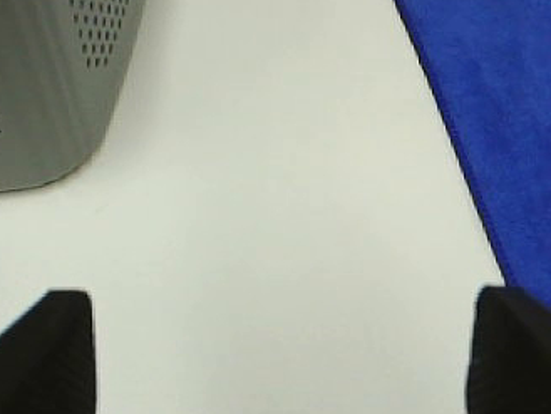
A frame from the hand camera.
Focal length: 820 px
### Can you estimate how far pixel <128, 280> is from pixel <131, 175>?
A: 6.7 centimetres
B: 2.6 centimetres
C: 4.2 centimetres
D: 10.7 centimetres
A: 6.7 centimetres

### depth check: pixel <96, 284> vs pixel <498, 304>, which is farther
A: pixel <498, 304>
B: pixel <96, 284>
B: pixel <96, 284>

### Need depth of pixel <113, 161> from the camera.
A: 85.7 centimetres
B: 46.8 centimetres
B: 46.8 centimetres

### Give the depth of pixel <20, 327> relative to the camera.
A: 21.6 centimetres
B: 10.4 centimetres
B: 10.4 centimetres

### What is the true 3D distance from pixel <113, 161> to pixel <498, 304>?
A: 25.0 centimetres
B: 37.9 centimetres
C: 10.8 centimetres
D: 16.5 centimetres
B: 37.9 centimetres

